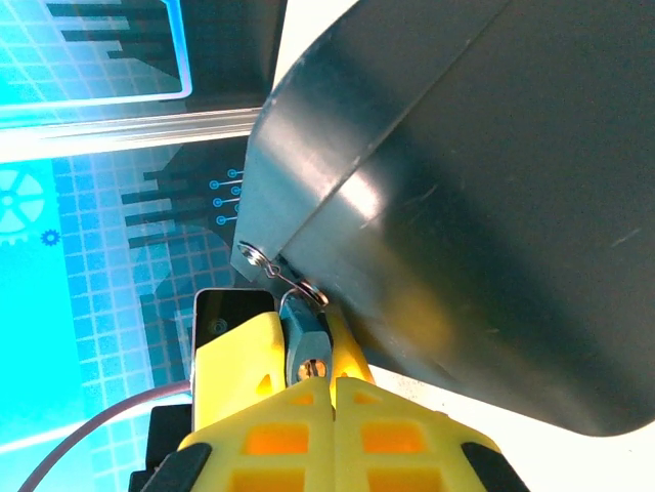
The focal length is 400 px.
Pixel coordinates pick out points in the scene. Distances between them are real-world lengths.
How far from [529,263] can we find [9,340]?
0.828 m

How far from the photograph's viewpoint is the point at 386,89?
6.1cm

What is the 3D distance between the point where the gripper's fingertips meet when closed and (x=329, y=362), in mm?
17

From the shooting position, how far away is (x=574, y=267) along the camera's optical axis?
0.065 m

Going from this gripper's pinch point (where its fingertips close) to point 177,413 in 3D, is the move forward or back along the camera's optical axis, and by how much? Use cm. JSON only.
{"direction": "forward", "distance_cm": 7.5}

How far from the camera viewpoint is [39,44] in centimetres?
54.3

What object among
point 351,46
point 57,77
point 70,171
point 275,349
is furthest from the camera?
point 70,171

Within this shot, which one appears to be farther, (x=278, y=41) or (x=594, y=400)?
(x=278, y=41)

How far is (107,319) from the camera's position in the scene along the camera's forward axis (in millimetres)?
698

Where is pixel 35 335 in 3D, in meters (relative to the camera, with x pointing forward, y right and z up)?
(0.667, -0.494, -0.144)

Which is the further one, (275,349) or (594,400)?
(275,349)

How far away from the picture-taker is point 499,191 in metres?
0.064

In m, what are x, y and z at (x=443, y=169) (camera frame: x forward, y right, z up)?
(0.063, 0.018, 0.013)

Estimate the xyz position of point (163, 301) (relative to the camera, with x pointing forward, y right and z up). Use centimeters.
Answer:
(72.5, -30.1, -9.4)

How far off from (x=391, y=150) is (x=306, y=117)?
0.015 m

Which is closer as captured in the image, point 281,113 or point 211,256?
point 281,113

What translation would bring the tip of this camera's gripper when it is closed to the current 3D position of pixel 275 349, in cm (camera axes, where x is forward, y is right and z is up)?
(1.7, -1.6, 0.8)

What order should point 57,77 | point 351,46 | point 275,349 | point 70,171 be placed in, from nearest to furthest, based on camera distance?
1. point 351,46
2. point 275,349
3. point 57,77
4. point 70,171

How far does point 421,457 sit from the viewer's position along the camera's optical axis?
0.060 metres

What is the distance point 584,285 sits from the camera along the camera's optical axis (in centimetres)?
6.5

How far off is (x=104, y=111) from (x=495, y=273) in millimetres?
808

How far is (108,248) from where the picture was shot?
0.723m

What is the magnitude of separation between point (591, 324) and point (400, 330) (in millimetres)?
42

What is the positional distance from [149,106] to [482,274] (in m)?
0.788

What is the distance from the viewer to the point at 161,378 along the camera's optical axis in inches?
27.43

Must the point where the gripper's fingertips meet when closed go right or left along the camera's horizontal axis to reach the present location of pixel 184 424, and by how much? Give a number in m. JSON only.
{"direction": "left", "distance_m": 0.061}

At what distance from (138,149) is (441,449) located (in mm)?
838
